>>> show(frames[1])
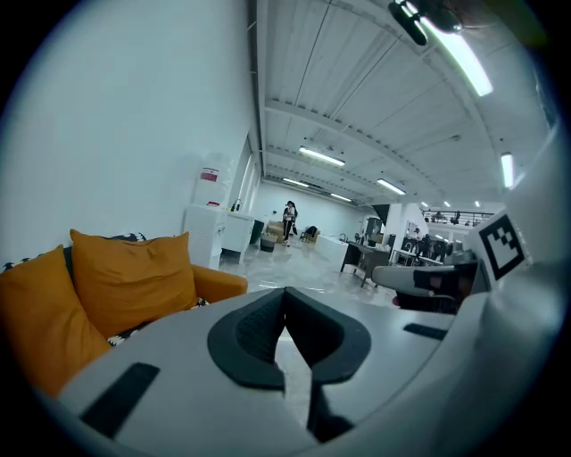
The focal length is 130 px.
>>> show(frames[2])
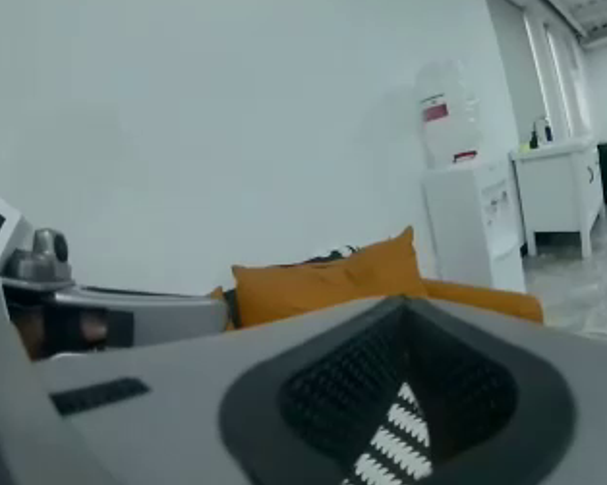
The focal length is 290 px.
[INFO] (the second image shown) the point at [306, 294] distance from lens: 79 centimetres
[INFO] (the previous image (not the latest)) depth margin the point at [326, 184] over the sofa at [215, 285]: 411 centimetres
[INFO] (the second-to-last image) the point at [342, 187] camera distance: 484 centimetres
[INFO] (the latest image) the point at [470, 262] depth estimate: 111 centimetres
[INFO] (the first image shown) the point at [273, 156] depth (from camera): 417 centimetres
